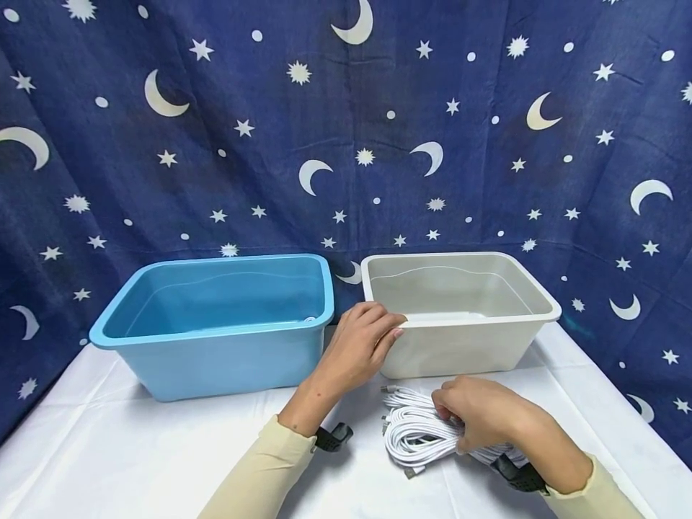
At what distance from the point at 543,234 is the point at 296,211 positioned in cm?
52.2

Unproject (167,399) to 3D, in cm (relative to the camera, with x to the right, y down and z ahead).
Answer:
(-30.0, 26.4, 59.9)

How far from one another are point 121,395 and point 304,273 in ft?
1.276

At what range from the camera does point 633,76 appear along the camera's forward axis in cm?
49.0

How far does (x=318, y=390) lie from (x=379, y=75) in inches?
20.33

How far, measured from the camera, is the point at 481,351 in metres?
0.586

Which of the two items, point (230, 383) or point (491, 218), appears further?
point (491, 218)

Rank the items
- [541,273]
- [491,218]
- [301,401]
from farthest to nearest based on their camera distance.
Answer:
[541,273] > [491,218] > [301,401]

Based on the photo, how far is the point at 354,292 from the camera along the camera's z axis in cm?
74.6

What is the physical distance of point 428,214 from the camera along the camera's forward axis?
0.666 metres

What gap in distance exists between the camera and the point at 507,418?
0.363 meters

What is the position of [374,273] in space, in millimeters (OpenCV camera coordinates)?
(61, 32, 708)

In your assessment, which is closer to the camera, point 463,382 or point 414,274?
point 463,382

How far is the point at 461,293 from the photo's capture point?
0.723 m

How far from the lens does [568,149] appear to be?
0.594 m

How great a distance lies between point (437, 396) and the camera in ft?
1.528

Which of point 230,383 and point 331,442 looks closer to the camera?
point 331,442

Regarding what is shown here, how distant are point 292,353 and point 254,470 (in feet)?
0.619

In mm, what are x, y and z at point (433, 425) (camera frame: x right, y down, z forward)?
(126, 264, 473)

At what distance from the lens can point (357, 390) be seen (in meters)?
0.595

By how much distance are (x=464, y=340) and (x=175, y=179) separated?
590mm

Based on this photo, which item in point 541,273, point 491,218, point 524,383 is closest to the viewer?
point 524,383

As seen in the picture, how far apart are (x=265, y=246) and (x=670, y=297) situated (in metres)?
0.725
